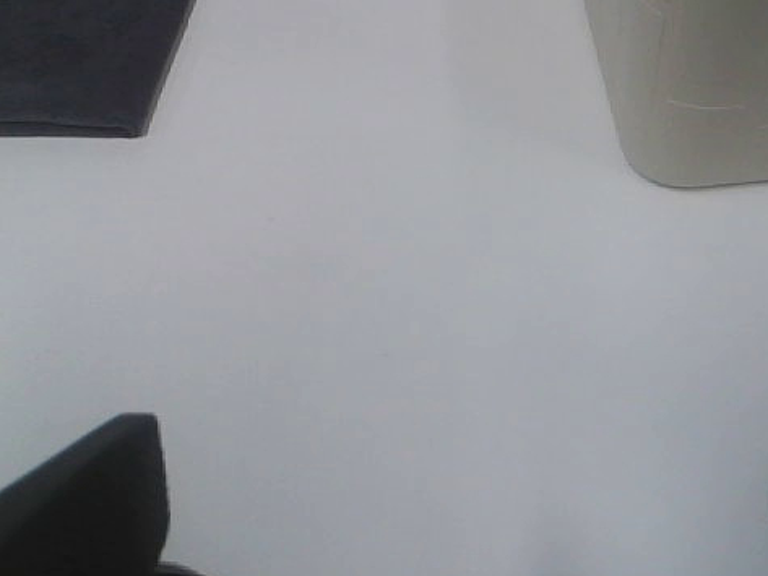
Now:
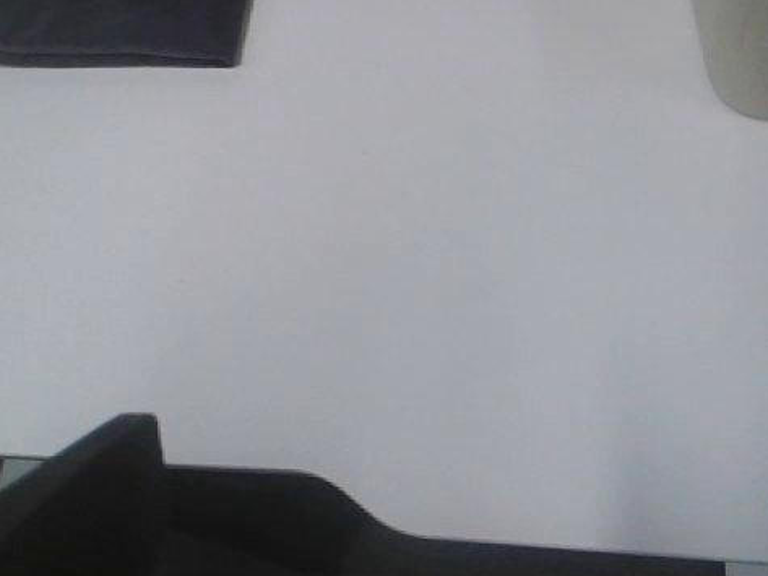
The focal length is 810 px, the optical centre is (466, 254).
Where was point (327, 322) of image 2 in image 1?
[215, 391]
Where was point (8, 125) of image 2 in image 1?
out of view
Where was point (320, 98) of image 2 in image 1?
[228, 165]
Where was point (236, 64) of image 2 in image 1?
[142, 134]
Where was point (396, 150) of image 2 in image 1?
[305, 216]
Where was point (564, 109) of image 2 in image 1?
[480, 179]
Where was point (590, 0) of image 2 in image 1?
[506, 82]
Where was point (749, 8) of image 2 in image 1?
[656, 64]
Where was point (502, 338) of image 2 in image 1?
[410, 407]
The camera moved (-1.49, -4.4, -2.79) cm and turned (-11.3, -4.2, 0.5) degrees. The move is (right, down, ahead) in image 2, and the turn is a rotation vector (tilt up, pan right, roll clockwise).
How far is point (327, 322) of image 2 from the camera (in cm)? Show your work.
Match in image 1: (215, 391)
Lens distortion: small
Without the rotation = (215, 391) rotated by (11.3, 4.2, -0.5) degrees = (282, 231)
Parallax in y = 231 - 322 = -91 px
Pixels from centre = 231 - 254 = -23 px
Depth = (focal length · move down - pixels from centre · move ahead) / parallax = (810 · (-4.4) - (-23) · (-2.79)) / (-91) = (-3564 - 64.17) / (-91) = -3628.17 / (-91) = 39.9 cm
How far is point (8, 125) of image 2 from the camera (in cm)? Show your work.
Match in image 1: out of view, so can't triangulate
Depth by eye ≈ 46.0 cm
